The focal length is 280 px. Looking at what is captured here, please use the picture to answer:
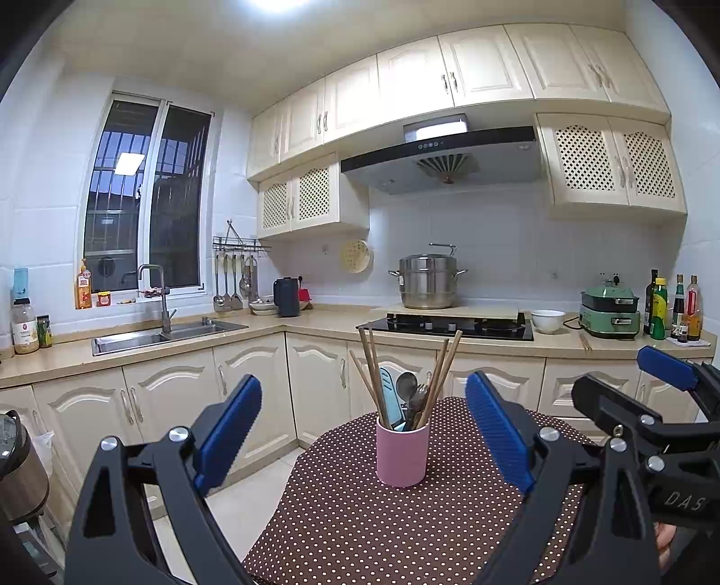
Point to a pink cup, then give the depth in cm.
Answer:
(402,455), 34.8 cm

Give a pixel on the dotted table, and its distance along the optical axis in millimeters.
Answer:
(360,531), 263 millimeters

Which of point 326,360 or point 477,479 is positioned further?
point 326,360

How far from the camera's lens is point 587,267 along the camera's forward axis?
3.366ft

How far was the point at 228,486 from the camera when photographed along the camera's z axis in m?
1.02

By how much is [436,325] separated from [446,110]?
3.102 feet

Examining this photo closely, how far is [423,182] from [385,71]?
26.18 inches

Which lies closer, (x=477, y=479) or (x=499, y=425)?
(x=499, y=425)

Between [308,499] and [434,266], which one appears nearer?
[308,499]

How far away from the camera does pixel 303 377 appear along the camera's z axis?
134.9 cm

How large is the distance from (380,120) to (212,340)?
1.26m

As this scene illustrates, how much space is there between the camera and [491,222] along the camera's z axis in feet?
4.28

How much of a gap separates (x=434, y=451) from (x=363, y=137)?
1.39 metres

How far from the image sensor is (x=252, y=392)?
0.11m

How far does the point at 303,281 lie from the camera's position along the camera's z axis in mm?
2050

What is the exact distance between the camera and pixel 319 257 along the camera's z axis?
194.4cm

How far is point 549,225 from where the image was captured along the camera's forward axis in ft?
3.69

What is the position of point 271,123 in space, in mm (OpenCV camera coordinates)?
(-626, -1228, 1555)

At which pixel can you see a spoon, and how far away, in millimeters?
[406,387], 426 millimeters

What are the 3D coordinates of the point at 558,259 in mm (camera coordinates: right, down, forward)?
(981, -209, 1119)
